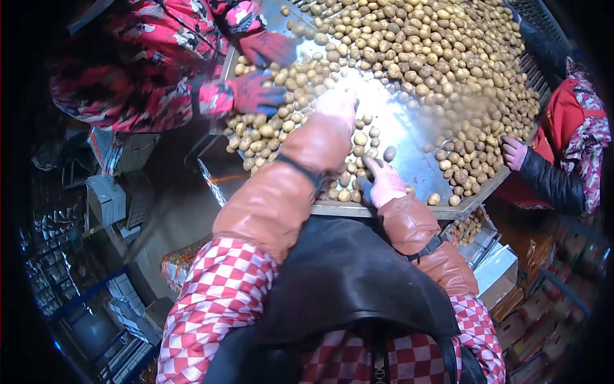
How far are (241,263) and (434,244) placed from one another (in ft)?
1.10

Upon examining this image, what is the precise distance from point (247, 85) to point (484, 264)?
1.08m

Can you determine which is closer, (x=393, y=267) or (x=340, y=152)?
(x=393, y=267)

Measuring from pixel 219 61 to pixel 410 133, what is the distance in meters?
0.62

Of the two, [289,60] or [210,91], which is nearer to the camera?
[210,91]

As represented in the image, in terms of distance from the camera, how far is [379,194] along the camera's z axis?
0.40 metres

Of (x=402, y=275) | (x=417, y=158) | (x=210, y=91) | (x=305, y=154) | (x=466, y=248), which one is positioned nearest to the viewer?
(x=402, y=275)

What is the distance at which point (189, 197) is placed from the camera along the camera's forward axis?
1347 mm

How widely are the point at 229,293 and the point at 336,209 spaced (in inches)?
13.81

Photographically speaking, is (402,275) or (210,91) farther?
(210,91)

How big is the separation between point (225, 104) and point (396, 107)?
44.1cm

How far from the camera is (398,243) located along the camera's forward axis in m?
0.36

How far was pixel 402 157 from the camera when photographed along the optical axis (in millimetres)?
501

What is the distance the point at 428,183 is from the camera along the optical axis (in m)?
0.50

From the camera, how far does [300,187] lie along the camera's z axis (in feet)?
0.98

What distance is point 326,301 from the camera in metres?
0.17

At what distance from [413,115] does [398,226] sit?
0.31m

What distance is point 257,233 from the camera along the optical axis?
0.24 metres

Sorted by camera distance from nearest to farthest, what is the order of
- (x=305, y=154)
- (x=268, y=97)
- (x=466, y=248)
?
(x=305, y=154) → (x=268, y=97) → (x=466, y=248)

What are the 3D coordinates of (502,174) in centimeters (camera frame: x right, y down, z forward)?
(57.8, -5.6, 41.6)

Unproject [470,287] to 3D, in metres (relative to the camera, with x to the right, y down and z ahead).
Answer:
(0.270, 0.171, 0.245)

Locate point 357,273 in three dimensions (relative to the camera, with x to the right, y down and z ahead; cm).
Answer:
(4.3, 9.4, 21.1)

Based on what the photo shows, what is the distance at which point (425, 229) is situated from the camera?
1.086ft
